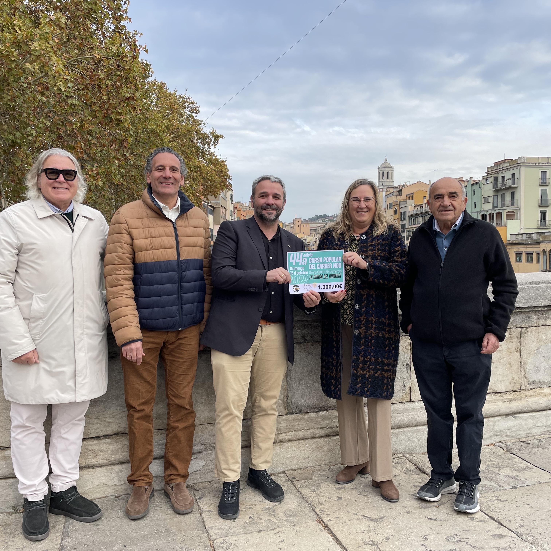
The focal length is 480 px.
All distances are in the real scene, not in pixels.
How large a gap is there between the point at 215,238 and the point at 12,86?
867cm

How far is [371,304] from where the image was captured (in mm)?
3201

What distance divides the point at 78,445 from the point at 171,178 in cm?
172

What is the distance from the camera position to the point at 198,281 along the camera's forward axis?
9.98ft

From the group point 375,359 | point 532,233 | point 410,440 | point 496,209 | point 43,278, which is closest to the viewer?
point 43,278

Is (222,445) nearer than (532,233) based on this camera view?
Yes

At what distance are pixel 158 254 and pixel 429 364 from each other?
184 cm

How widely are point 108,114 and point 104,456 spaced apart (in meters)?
9.24

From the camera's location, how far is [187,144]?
91.6 feet

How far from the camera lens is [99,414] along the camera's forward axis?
10.7 ft

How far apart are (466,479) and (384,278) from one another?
1367 millimetres

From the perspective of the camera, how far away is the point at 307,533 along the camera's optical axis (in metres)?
2.78

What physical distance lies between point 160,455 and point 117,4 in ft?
36.0

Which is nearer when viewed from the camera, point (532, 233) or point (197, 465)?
point (197, 465)

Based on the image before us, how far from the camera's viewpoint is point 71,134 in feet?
37.0

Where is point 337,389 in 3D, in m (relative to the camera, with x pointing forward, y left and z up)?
(3.29, -0.42, -0.77)

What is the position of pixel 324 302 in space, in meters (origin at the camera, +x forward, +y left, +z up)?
(3.36, -0.34, -0.19)

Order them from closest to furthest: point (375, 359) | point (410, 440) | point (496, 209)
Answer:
point (375, 359) → point (410, 440) → point (496, 209)

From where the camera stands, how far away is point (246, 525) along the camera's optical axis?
2.86 metres

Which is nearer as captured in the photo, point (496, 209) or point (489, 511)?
point (489, 511)

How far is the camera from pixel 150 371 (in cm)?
299

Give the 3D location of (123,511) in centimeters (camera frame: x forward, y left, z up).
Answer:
(301, 94, -147)

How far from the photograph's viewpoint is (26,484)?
2783 mm
